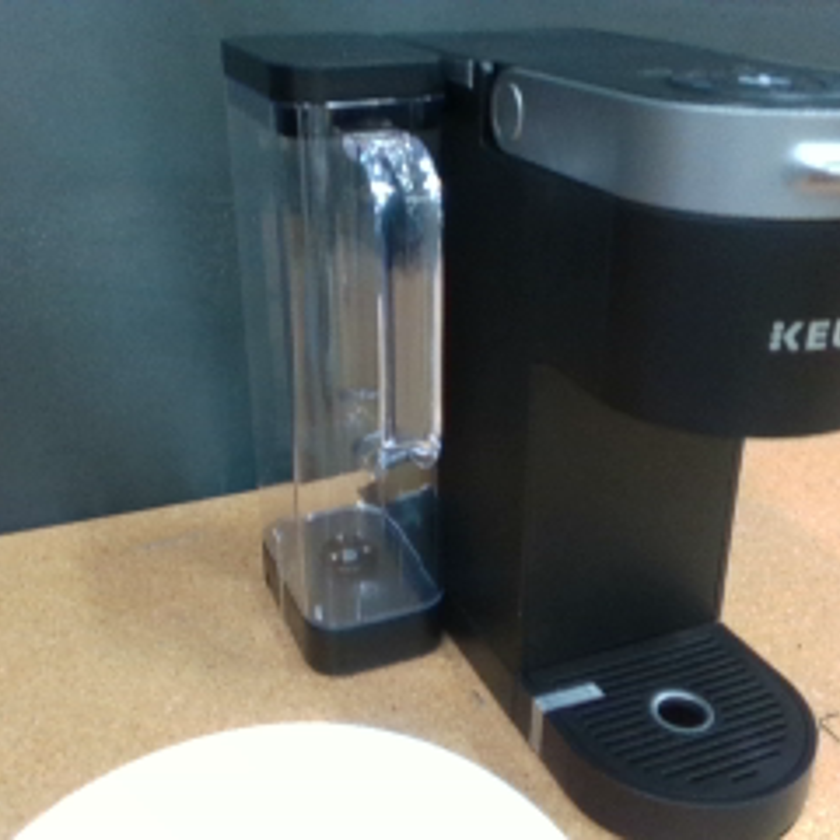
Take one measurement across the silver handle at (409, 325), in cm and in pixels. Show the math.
True span ≈ 14.4 cm
Edges: (388, 129), (424, 463)
Apparent span = sqrt((424 - 388)^2 + (463 - 129)^2) = 336 px
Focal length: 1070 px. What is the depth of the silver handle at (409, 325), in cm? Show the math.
Distance = focal length * true span / apparent span = 1070 * 14.4 / 336 = 45.9 cm
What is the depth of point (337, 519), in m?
0.527
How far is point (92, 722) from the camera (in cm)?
52.5
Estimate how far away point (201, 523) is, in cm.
69.7
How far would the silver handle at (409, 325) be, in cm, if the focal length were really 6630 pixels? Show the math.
Distance = focal length * true span / apparent span = 6630 * 14.4 / 336 = 284.1 cm
